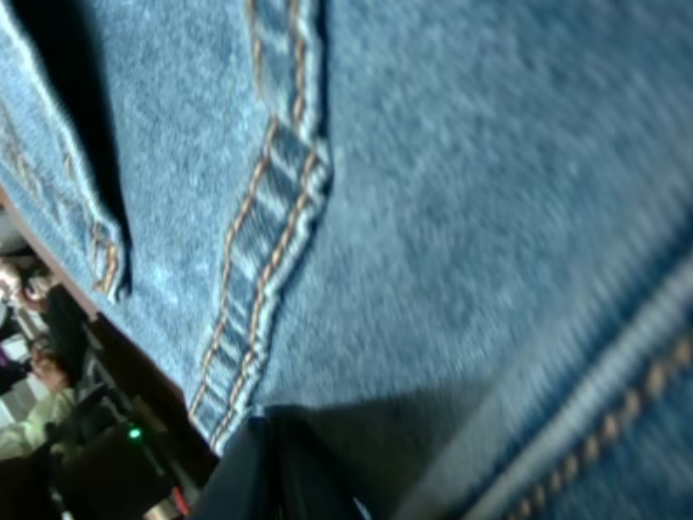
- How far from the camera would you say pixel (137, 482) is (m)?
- 0.370 m.
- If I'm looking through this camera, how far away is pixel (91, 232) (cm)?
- 11.7 cm.
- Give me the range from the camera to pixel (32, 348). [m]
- 2.247 m.
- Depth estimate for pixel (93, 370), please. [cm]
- 44.5 cm.
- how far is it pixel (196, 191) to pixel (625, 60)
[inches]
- 2.4 in.
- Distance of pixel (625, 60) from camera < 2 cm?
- No.
